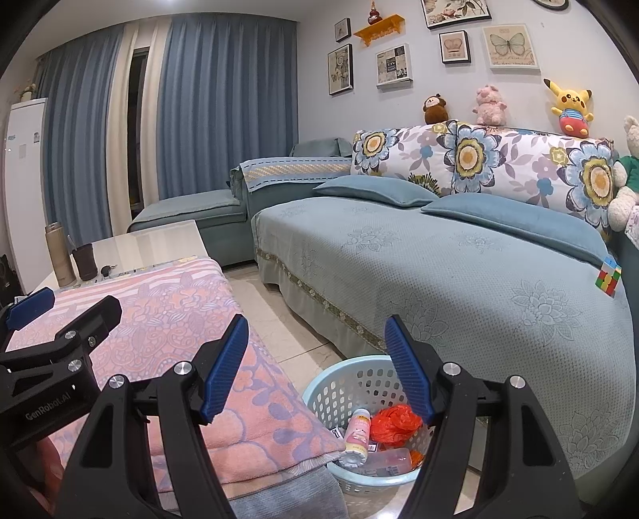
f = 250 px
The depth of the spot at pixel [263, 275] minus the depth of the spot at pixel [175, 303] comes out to 0.86 m.
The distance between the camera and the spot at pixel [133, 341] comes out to 0.27 m.
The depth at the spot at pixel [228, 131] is 2.08 m.
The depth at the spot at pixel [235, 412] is 0.19 m.
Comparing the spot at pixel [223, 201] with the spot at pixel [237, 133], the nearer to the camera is the spot at pixel [223, 201].
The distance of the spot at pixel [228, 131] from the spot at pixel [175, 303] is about 2.26 m.
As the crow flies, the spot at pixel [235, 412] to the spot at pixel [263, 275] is 1.06 m.
